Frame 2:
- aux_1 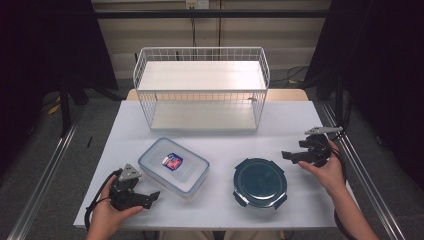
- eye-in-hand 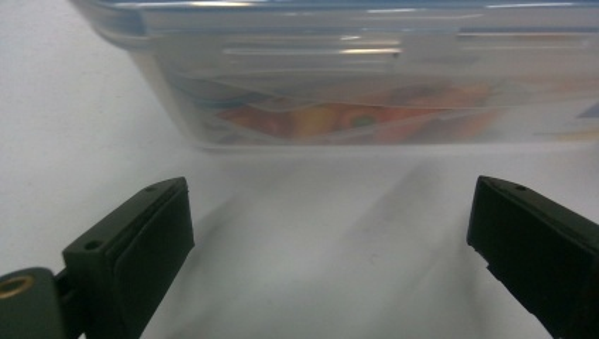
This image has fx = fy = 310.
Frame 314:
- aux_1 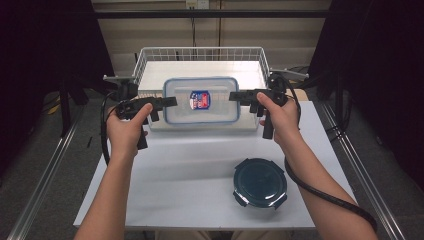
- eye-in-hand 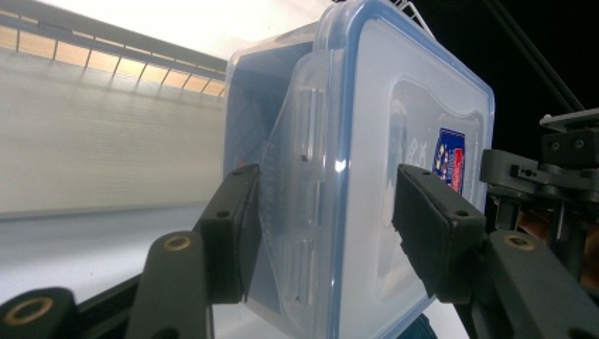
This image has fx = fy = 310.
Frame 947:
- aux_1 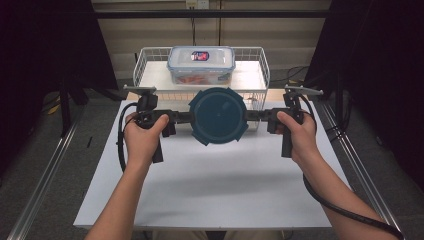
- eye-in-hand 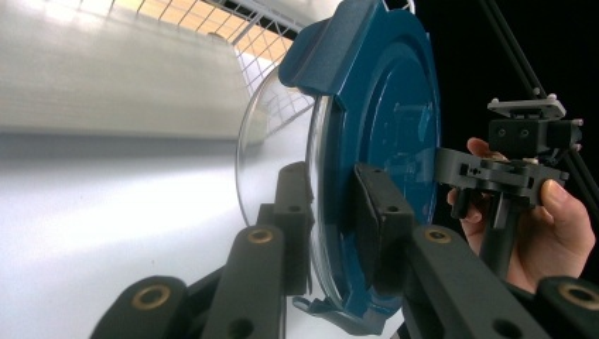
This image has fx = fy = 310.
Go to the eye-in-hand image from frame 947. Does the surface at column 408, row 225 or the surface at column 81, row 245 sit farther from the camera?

The surface at column 81, row 245 is the farther one.

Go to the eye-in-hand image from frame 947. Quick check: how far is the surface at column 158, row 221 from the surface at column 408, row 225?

Just about 26.5 cm.

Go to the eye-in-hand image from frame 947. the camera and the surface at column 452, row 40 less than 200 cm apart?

yes

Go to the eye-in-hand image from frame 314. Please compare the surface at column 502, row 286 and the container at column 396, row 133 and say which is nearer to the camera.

The surface at column 502, row 286, by the look of it.

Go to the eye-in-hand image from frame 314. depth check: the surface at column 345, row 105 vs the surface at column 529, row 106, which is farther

I'd go with the surface at column 529, row 106.

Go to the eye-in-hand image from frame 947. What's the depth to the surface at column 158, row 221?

It's 28.5 cm away.

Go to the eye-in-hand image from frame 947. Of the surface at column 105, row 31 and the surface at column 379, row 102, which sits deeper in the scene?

Farther: the surface at column 105, row 31

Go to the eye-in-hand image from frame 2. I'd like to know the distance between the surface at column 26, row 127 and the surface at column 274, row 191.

They're about 11.0 cm apart.

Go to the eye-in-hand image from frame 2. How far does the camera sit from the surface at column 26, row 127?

13.0 cm or so.

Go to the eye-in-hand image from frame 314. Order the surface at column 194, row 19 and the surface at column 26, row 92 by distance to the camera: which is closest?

It looks like the surface at column 26, row 92 is nearer.

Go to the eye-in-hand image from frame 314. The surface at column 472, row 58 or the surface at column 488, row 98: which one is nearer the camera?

That's the surface at column 488, row 98.

